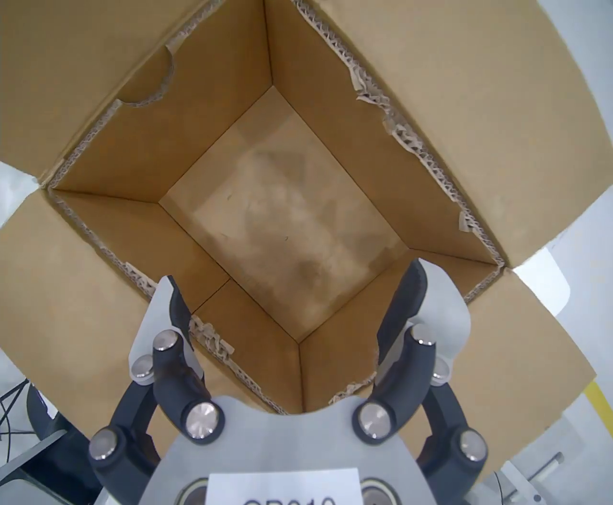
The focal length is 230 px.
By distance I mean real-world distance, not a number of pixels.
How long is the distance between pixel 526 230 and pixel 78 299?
14.05 inches

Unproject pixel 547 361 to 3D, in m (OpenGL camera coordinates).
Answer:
(0.224, -0.086, -0.192)

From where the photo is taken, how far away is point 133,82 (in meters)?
0.158

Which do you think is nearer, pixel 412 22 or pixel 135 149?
pixel 412 22

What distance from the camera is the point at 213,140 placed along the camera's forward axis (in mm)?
303

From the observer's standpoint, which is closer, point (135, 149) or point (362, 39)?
point (362, 39)

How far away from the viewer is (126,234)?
0.212 metres

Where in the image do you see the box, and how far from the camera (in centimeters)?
[335,61], 16.8 centimeters

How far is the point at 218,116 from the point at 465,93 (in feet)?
0.813

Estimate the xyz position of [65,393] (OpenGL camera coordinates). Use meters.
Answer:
(-0.182, -0.102, -0.178)

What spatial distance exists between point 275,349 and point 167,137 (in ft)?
0.862

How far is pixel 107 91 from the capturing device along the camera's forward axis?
0.504ft

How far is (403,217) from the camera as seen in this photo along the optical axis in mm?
277

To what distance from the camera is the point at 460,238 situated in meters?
0.207

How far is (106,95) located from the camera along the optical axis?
0.155 meters

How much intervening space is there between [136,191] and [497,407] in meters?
0.415

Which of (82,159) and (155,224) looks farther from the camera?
(155,224)

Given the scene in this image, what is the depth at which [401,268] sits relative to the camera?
311mm
